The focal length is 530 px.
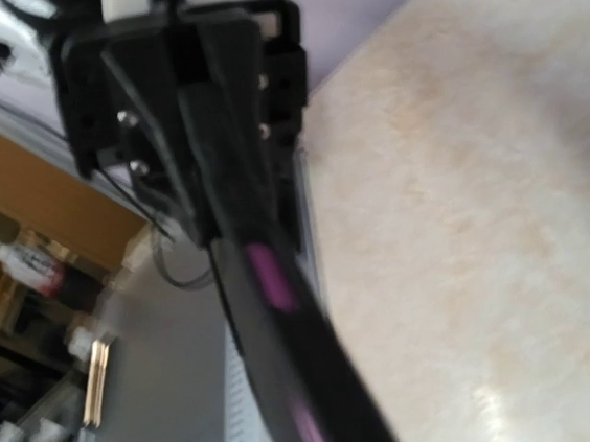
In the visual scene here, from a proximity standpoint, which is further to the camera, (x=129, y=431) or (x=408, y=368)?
(x=129, y=431)

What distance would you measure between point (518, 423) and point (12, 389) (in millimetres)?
3516

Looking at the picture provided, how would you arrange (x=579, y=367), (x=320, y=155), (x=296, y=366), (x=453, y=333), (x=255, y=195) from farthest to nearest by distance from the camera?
(x=320, y=155) > (x=453, y=333) > (x=579, y=367) > (x=255, y=195) > (x=296, y=366)

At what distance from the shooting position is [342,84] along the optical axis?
0.67 m

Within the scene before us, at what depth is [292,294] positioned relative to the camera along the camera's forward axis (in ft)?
0.31

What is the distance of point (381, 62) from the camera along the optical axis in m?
0.62

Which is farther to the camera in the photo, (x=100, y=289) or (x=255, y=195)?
(x=100, y=289)

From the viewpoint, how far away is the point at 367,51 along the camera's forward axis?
0.66 m

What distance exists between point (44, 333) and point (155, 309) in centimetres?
295.0

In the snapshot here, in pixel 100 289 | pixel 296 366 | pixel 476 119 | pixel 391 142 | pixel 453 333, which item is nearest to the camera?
pixel 296 366

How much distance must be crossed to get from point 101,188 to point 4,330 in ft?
8.45

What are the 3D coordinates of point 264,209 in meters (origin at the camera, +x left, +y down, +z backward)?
(0.007, -0.002, -0.116)

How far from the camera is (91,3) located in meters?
0.23

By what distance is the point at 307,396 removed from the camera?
3.07 inches

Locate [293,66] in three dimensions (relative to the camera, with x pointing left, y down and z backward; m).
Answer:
(0.001, -0.063, -0.212)

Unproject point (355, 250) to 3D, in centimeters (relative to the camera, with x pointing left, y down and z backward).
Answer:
(-5.4, 2.6, -47.4)

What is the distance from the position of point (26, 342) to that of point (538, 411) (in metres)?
3.58

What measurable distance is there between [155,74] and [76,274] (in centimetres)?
91.0

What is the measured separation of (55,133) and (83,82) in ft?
2.15

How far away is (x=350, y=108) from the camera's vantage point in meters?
0.62

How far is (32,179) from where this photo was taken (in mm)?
1477

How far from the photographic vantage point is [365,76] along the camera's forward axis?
0.63m

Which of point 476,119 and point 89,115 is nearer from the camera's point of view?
point 89,115
